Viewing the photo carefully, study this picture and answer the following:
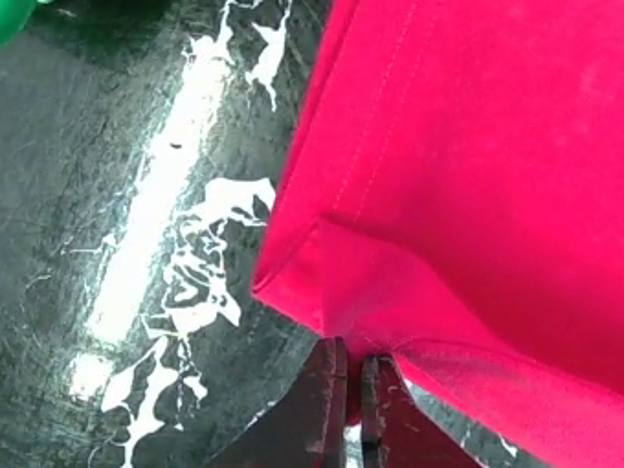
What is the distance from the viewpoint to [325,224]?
0.20m

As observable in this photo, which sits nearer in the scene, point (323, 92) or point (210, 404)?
point (323, 92)

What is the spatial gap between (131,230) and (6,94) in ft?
0.16

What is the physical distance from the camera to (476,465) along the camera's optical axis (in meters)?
0.09

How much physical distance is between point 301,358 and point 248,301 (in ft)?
0.07

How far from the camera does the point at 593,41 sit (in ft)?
0.60

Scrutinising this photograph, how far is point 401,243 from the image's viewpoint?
197 millimetres

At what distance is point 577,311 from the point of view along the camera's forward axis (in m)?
0.20

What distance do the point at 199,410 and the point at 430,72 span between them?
0.12 meters

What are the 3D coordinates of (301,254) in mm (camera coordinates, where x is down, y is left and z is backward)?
(6, 3, -197)

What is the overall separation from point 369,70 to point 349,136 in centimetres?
1.8

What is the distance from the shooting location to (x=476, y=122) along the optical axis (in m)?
0.19

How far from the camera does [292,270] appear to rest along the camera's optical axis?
0.644 ft

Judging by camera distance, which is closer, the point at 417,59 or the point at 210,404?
the point at 417,59

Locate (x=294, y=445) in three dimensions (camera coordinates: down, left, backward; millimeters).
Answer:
(28, 2, -92)

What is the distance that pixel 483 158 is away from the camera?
191 mm

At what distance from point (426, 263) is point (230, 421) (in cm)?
7.5

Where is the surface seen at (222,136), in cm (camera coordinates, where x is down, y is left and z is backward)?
(-2.6, 2.4, -19.7)

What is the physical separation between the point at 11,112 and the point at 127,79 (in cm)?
3.2

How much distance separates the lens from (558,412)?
0.20 m

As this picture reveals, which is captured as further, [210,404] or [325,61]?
[210,404]
